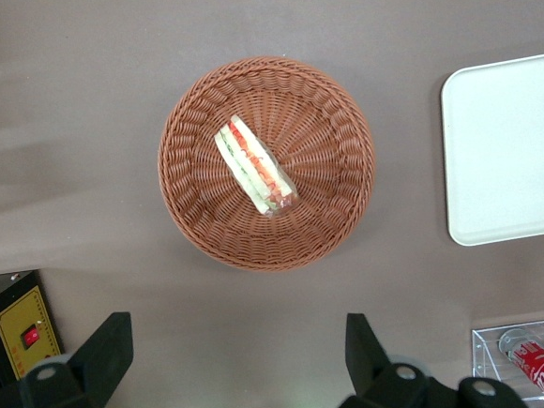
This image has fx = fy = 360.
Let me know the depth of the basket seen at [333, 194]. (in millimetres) 544
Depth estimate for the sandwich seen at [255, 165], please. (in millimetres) 451
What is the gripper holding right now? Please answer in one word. Nothing
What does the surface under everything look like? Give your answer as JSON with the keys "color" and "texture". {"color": "grey", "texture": "smooth"}
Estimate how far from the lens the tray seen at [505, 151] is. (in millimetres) 541
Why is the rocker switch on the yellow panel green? It isn't green; it's red.
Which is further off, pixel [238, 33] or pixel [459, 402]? pixel [238, 33]
